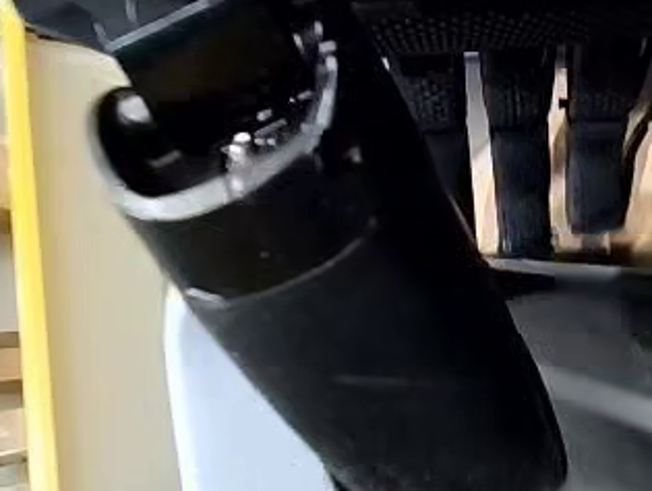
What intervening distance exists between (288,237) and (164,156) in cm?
1.5

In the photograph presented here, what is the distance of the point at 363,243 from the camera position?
0.200ft

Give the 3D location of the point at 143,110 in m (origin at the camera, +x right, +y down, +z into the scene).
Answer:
(-0.017, -0.013, 0.064)

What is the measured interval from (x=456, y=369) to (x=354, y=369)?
1.2cm

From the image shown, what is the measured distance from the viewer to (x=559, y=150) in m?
0.160

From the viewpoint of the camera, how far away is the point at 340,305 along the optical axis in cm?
6.4

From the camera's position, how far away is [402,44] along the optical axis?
0.074 metres

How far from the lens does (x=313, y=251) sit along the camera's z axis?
6.0 centimetres

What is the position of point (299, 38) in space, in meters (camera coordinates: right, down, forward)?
(-0.002, -0.019, 0.058)

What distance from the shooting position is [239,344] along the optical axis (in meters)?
0.067

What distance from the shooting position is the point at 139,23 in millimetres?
58

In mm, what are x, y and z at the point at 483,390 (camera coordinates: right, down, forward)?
(19, 18, 75)

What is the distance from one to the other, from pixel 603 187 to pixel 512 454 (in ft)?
0.288

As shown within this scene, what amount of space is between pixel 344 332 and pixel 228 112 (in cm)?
2.5

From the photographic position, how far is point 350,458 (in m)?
0.077

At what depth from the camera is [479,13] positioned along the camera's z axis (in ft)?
0.215

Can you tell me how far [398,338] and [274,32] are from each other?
0.109ft
